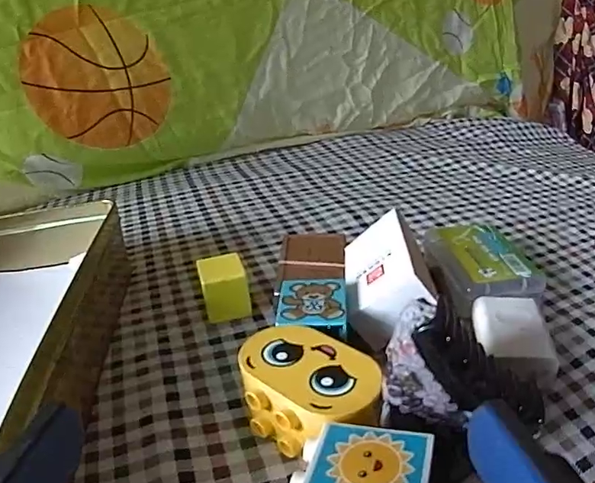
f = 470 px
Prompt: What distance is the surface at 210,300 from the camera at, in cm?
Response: 25.0 centimetres

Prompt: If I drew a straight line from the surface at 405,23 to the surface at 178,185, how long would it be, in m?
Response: 0.364 metres

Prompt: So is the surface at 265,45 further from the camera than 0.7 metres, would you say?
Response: No

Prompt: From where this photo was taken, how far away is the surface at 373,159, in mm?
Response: 512 millimetres

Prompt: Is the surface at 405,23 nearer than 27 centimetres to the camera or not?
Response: No

